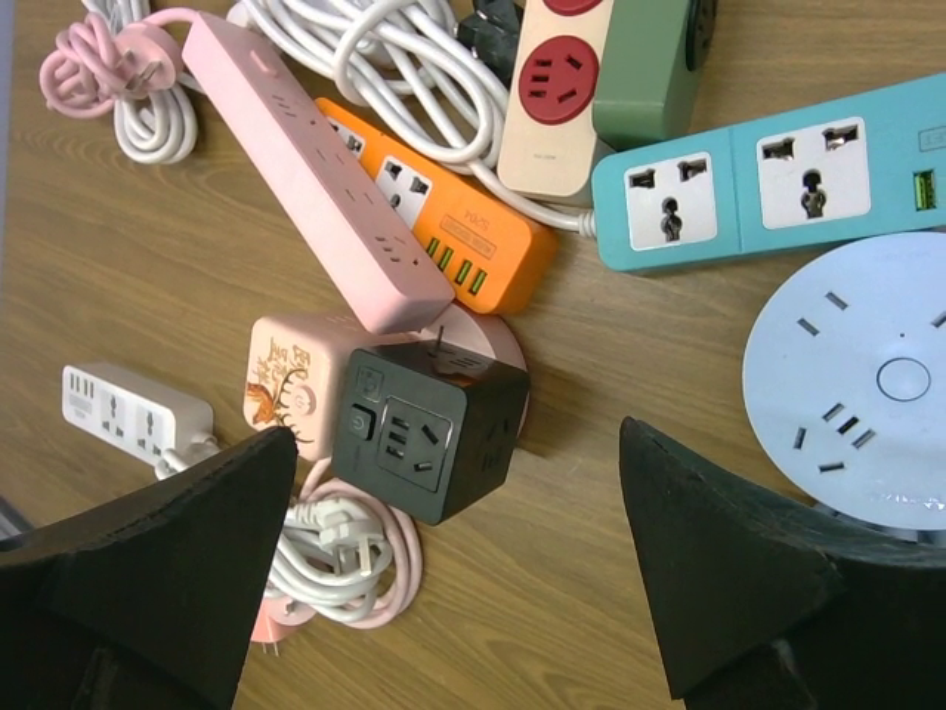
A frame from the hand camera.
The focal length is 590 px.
A lid slides in horizontally and hides the pink power strip at (392, 284) only after hiding the white power strip at (150, 420). From which side of the image does it enter: left or right? -> Left
Suppose two grippers wait at opposite side edges of the image. Which one, left or right, has the longer reach to the white power strip at (150, 420)? -> Right
Sorting by position in the frame with the highest in the image listed first, which of the pink power strip at (392, 284) or the white power strip at (150, 420) comes first? -> The pink power strip
Suppose a radar at the camera lens pinged once. Would the echo off the white power strip at (150, 420) arrive before the echo off the pink power strip at (392, 284)? -> No
